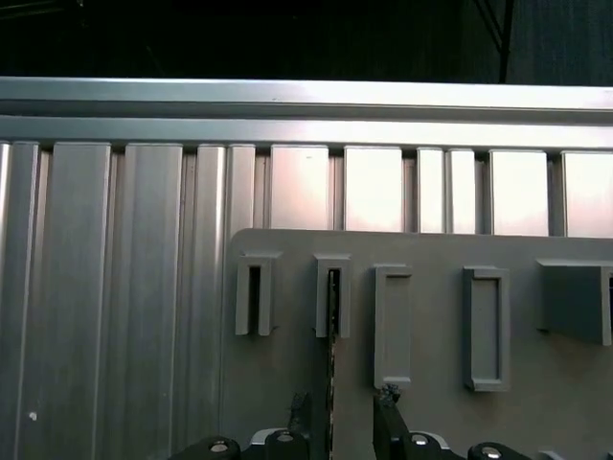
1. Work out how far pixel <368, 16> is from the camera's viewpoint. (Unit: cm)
104.2 cm
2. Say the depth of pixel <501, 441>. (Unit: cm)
19.1 cm
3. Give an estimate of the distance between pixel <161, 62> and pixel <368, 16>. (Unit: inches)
23.0 in
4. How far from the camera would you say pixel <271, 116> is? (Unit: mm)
211 mm
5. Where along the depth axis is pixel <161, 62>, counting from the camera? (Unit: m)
1.034 m
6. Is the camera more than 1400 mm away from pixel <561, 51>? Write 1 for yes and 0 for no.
0
